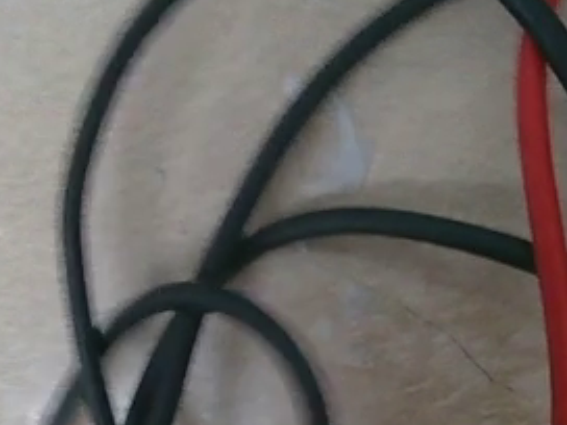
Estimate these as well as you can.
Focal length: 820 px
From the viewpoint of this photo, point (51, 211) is 11.1 cm away.
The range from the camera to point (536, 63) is 9.0 cm.
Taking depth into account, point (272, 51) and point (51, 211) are 3.7 cm apart.
